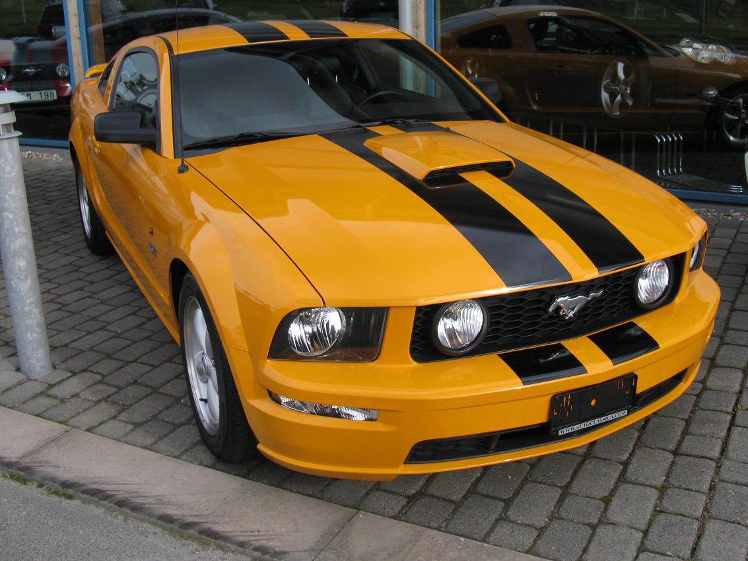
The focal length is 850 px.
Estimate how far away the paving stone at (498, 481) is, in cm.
308.6
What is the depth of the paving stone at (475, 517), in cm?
287.5
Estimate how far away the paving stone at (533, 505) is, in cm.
293.2
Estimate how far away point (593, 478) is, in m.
3.068
